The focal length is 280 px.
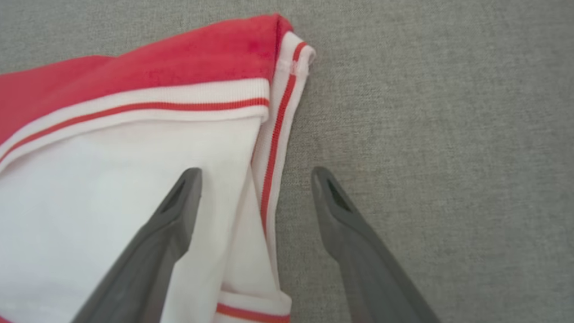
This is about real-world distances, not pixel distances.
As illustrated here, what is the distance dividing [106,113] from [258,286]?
9.1 cm

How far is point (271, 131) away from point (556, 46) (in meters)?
0.128

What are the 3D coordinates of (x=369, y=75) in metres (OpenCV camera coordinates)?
(0.036, -0.038, 0.123)

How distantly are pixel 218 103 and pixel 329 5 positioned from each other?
0.078 m

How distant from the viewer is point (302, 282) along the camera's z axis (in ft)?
0.368

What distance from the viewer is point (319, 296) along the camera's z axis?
11.1 cm

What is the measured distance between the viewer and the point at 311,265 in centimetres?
11.3

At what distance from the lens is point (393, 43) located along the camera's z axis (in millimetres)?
125

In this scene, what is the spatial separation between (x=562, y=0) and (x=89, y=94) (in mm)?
216

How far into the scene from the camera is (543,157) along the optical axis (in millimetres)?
112

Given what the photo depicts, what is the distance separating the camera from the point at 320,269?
112mm

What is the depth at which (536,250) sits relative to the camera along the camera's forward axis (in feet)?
0.351

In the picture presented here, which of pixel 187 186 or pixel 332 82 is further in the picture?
pixel 332 82

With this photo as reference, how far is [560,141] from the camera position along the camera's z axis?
0.112m

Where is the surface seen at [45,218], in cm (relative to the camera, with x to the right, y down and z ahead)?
(-10.0, 2.4, 10.6)

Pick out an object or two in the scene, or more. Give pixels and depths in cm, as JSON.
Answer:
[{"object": "garment", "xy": [74, 181], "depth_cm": 10.6}]

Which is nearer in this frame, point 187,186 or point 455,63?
point 187,186
